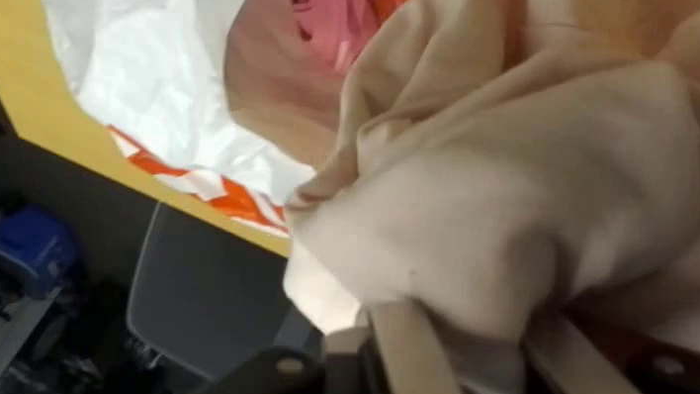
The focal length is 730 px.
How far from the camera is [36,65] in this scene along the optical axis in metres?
0.81

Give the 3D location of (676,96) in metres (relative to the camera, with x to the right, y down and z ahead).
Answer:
(0.055, -0.017, 0.129)

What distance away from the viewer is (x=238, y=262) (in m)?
0.99

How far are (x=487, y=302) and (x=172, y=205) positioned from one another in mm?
872

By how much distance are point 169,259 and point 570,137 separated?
2.896 feet

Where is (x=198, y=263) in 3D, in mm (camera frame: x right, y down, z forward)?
(-207, 91, 970)

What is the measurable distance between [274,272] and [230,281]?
63mm

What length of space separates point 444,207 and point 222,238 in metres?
0.89

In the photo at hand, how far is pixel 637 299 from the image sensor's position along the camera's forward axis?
0.433 ft

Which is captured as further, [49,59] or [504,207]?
[49,59]

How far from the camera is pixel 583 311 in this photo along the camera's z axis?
0.14 m

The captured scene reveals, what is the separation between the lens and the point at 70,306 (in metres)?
4.90

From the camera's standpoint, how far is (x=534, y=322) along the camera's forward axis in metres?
0.12

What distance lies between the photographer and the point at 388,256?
0.414 ft

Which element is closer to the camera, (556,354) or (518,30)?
(556,354)

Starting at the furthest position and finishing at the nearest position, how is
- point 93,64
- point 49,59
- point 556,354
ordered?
point 49,59, point 93,64, point 556,354

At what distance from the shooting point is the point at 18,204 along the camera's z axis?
4.38 m

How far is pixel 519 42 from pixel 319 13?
0.28 metres

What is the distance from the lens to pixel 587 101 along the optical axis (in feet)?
0.42

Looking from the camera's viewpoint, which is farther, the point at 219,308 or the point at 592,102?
the point at 219,308

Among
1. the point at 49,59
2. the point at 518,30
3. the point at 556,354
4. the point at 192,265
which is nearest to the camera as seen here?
the point at 556,354

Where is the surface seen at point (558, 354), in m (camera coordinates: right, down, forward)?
(0.032, 0.025, 0.116)
